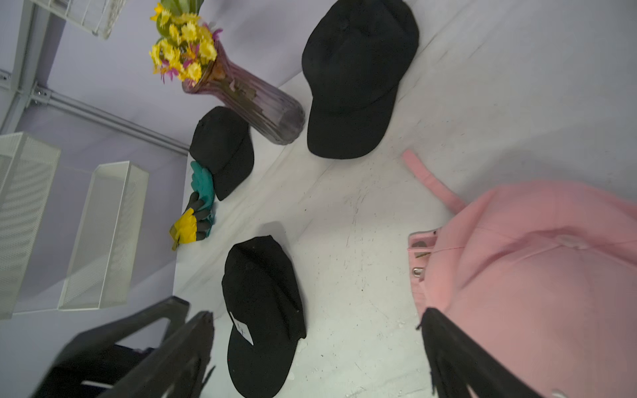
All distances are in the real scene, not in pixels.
Prompt: What distance separates the spot at pixel <460, 314> from the spot at pixel <358, 291>?
Response: 17.5 centimeters

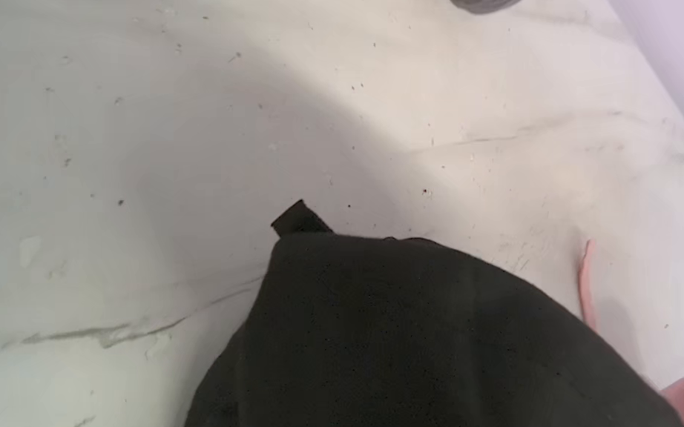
Prompt: What distance separates the spot at pixel <432, 113> from the spot at pixel <318, 47>?
Response: 9.3 centimeters

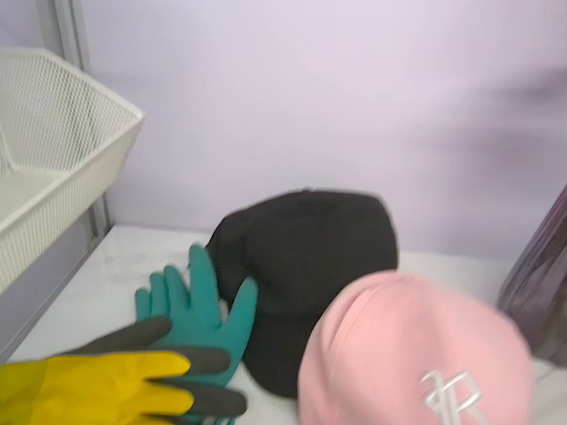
Prompt: What distance separates the spot at pixel <179, 100> from the spot at pixel <499, 232>?
Response: 42.8 centimeters

